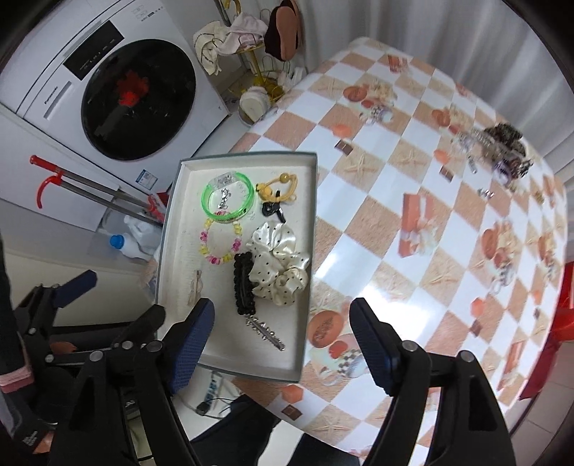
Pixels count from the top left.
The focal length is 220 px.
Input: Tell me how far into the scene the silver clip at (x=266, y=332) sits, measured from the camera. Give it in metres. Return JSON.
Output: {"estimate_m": 0.269}
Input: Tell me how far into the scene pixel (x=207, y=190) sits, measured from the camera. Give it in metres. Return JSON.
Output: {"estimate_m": 0.300}
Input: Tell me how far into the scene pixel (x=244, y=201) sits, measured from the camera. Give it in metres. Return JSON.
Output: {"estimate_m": 0.304}
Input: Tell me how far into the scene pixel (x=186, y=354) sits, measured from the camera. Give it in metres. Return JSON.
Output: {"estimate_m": 0.075}
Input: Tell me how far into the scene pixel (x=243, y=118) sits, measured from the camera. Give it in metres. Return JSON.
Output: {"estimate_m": 0.989}
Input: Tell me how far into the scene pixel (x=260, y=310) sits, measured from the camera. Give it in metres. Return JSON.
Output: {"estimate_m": 0.276}
